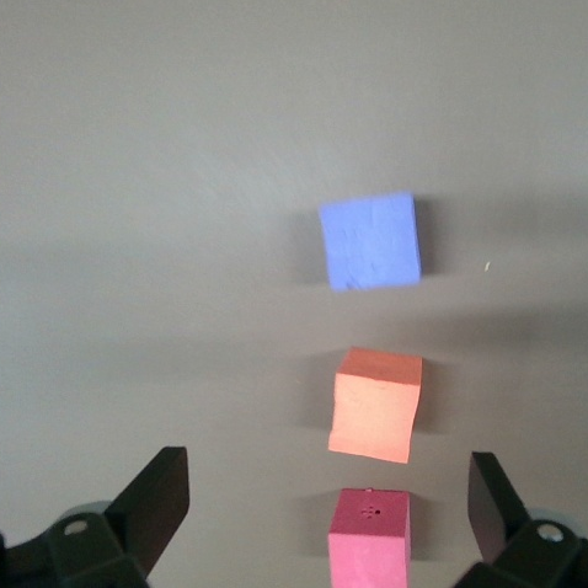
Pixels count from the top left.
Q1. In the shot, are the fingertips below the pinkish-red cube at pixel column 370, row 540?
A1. No

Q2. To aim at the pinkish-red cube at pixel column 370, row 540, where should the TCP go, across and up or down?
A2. Right by 1.9 centimeters / down by 14.0 centimeters

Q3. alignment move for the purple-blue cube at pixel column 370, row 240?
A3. Right by 1.8 centimeters / up by 8.7 centimeters

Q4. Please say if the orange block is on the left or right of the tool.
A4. Right

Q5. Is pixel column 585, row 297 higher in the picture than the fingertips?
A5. Yes

